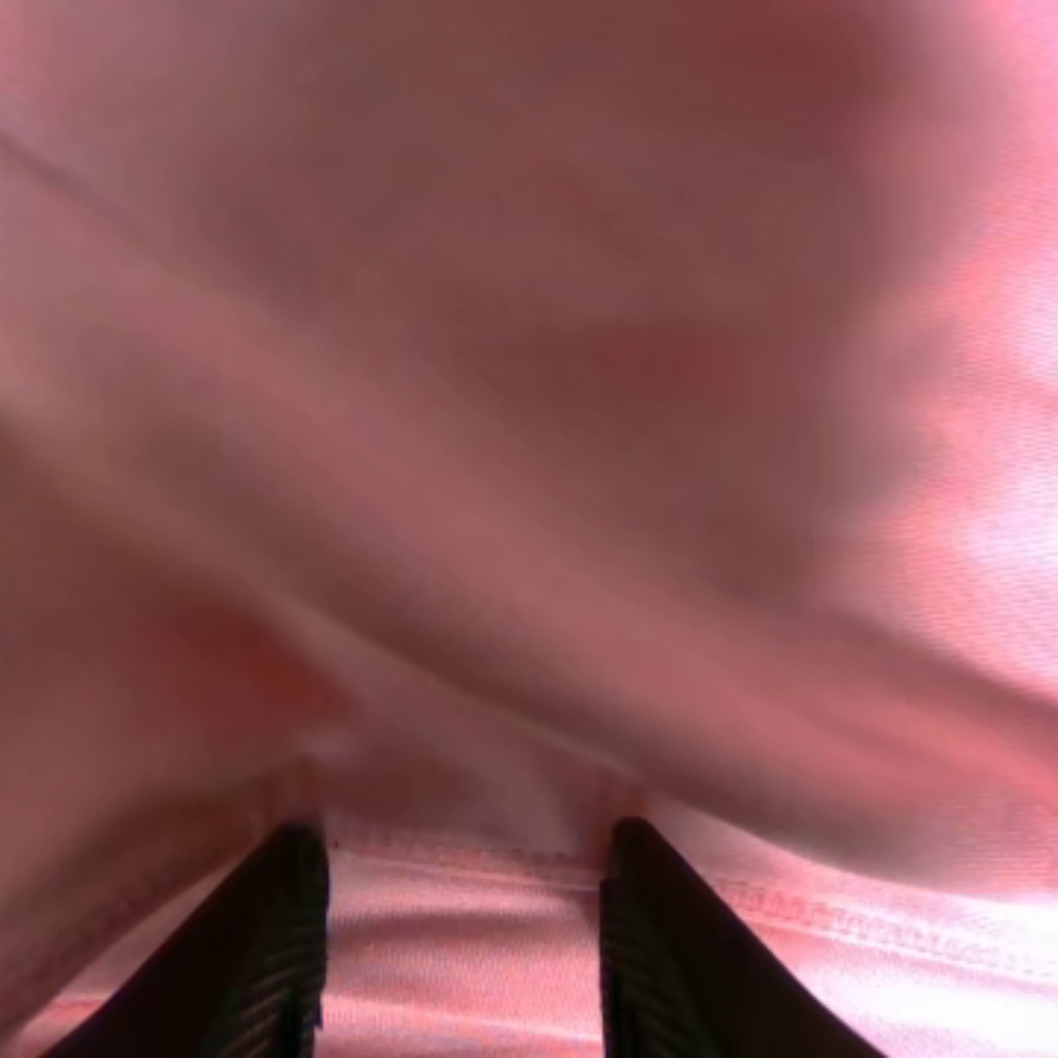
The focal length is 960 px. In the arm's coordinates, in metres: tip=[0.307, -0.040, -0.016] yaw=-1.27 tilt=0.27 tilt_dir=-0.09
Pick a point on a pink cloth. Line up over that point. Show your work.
Pink cloth: at (456, 424)
Spot straight below the gripper: (431, 850)
Gap right in the picture: about 0.002 m
Gap up in the picture: about 0.044 m
Picture right, in the arm's axes = (cos(yaw), sin(yaw)) = (cos(-1.27), sin(-1.27)) = (0.296, -0.955)
Picture up, in the arm's axes = (-sin(yaw), cos(yaw)) = (0.955, 0.296)
Move = gap right * picture right + gap up * picture up = 0.002 * (0.296, -0.955) + 0.044 * (0.955, 0.296) = (0.043, 0.011) m
Target = tip + move = (0.307, -0.040) + (0.043, 0.011) = (0.350, -0.029) m
Length of the move = sqrt(0.043^2 + 0.011^2) = 0.044 m
Lined up before moving (within 0.02 m)? 0.044 >= 0.02, so no
